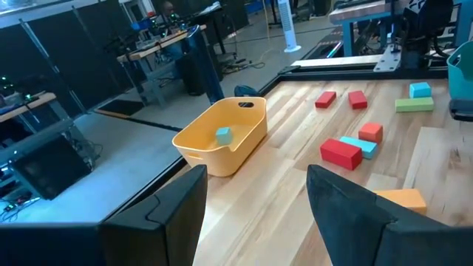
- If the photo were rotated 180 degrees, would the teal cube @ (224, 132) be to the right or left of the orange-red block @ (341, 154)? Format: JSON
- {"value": "right"}
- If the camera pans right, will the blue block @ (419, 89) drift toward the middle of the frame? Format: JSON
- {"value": "yes"}
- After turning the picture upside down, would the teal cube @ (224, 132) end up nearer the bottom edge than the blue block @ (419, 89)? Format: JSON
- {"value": "no"}
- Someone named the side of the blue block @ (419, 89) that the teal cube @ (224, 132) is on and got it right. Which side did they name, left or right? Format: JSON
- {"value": "left"}
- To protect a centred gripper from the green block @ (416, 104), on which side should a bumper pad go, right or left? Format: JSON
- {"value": "right"}
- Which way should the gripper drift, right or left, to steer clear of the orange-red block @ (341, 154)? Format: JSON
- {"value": "left"}
